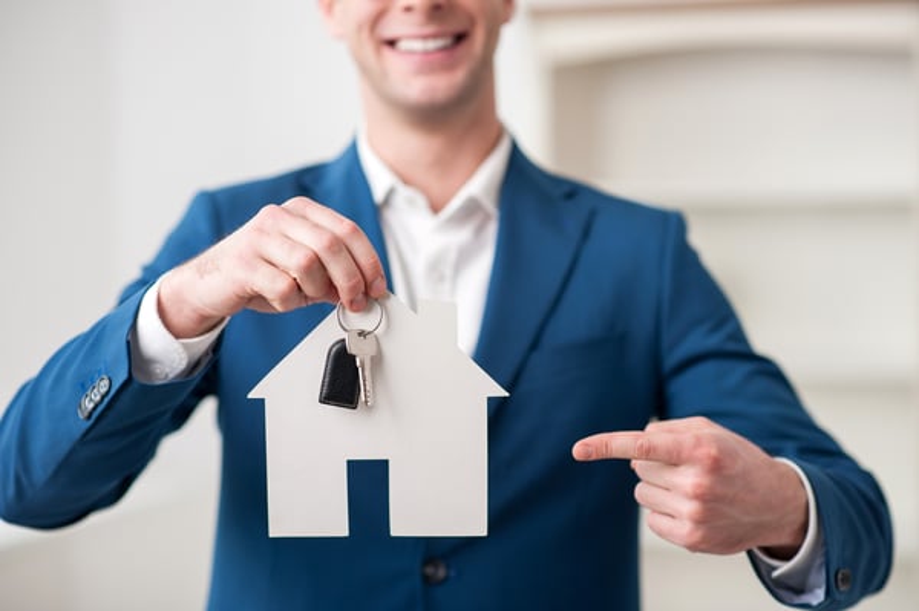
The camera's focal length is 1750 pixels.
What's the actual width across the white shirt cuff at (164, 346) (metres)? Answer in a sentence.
The width of the white shirt cuff at (164, 346) is 0.08 m.

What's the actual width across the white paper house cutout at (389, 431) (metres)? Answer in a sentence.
The width of the white paper house cutout at (389, 431) is 0.19 m.

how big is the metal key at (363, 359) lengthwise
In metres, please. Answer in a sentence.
The longest side of the metal key at (363, 359) is approximately 0.06 m.

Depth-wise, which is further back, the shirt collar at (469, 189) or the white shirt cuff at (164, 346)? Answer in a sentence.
Of the pair the shirt collar at (469, 189) and the white shirt cuff at (164, 346), the one farther out is the shirt collar.

